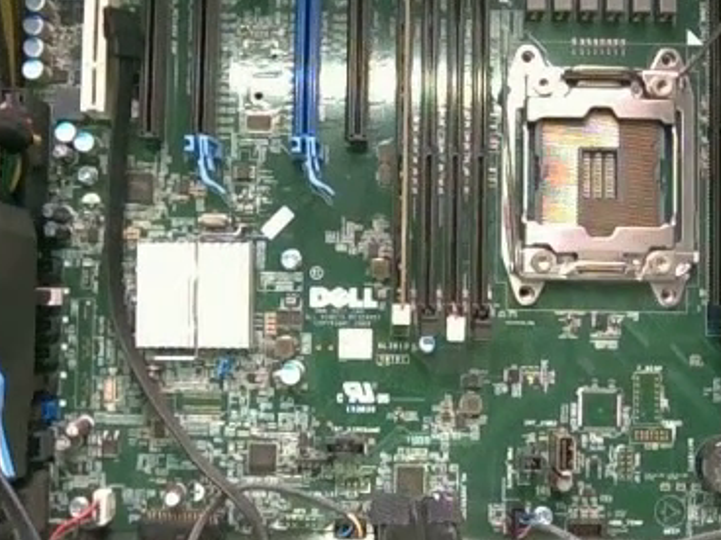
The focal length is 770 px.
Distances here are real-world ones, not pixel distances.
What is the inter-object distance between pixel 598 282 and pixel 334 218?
0.11 meters

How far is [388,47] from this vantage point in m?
0.31

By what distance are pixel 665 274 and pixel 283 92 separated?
16.7cm

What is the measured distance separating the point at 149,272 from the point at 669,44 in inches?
8.84

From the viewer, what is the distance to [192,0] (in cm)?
30.9

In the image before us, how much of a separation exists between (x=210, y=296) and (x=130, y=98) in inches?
3.28

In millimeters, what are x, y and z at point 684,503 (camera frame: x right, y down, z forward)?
(128, 92, 298)

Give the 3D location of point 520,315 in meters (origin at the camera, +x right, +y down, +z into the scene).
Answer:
(0.063, 0.018, 0.303)

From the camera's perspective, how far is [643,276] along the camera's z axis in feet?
0.97

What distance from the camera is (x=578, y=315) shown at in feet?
0.99

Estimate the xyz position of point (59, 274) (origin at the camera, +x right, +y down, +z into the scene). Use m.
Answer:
(-0.120, 0.002, 0.309)

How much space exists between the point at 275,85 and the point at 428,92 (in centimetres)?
6.1

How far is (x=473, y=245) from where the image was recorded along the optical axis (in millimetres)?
299

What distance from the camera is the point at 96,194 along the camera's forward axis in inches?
12.26

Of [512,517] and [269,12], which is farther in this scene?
[269,12]

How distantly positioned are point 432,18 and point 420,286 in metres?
0.11

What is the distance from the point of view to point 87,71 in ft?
0.98

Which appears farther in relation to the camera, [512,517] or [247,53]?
[247,53]

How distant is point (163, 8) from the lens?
31.0 cm

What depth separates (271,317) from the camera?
1.004 ft
